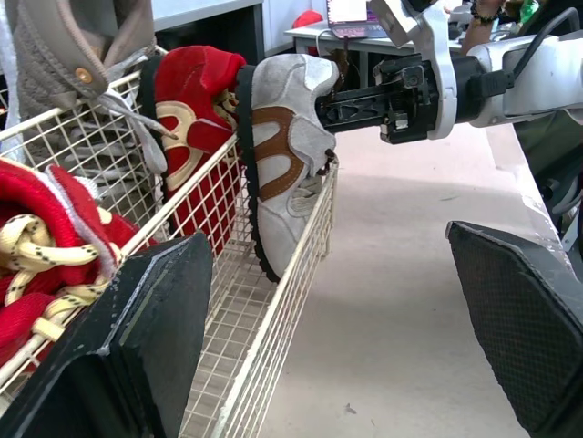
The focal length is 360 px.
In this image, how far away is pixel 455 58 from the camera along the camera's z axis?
0.808ft

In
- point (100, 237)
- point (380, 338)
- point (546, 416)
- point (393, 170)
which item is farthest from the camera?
point (393, 170)

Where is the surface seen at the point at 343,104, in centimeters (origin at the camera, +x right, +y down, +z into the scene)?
(3.5, -7.9, 25.0)

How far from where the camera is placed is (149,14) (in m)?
0.247

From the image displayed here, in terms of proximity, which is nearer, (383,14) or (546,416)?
(546,416)

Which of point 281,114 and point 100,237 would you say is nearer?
point 100,237

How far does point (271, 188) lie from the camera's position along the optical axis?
0.251m

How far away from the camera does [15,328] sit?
0.383 ft

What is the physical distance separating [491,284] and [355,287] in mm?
260

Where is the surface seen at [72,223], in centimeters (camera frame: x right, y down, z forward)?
(-7.9, 0.2, 12.7)

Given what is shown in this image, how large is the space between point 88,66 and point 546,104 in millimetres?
292

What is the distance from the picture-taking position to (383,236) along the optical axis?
0.392 meters

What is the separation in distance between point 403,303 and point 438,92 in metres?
0.178

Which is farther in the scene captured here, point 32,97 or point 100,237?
point 32,97

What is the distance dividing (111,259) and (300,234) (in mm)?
146

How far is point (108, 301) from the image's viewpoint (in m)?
0.063

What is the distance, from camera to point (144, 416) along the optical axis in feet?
0.202

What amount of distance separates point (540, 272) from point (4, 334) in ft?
0.494

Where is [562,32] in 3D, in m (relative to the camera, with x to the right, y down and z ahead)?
(0.189, -0.130, 0.251)

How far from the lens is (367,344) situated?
11.22 inches

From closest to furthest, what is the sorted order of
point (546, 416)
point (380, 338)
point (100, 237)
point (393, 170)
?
1. point (546, 416)
2. point (100, 237)
3. point (380, 338)
4. point (393, 170)

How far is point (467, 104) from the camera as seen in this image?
0.810 ft

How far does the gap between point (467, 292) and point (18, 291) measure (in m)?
0.145
